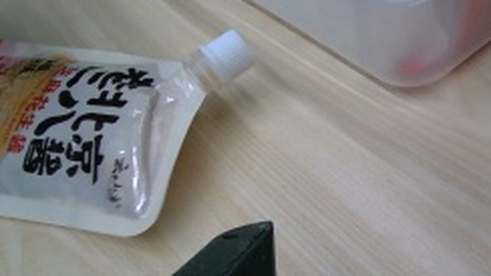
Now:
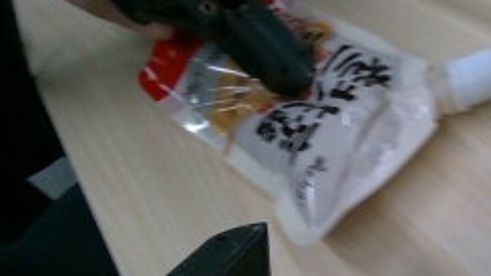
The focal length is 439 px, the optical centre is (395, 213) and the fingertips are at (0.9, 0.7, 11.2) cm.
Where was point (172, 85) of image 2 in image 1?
out of view
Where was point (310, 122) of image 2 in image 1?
[93, 137]
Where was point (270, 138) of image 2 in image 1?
[52, 169]
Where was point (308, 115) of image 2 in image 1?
[85, 131]
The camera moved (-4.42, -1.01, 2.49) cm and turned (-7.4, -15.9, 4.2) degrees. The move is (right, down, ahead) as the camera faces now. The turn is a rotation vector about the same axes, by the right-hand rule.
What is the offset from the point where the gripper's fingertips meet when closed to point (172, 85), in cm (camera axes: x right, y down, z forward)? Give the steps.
Match in image 1: out of view, so can't triangulate
Depth by eye: about 20.0 cm
Right of the camera: about -10.3 cm
Down from the camera: about -5.9 cm
From the fingertips = (right, down, depth) - fingertips = (-10.3, -5.9, 20.0) - (0.9, 0.7, 11.2) = (-11.2, -6.6, 8.8) cm
Between the fingers? no
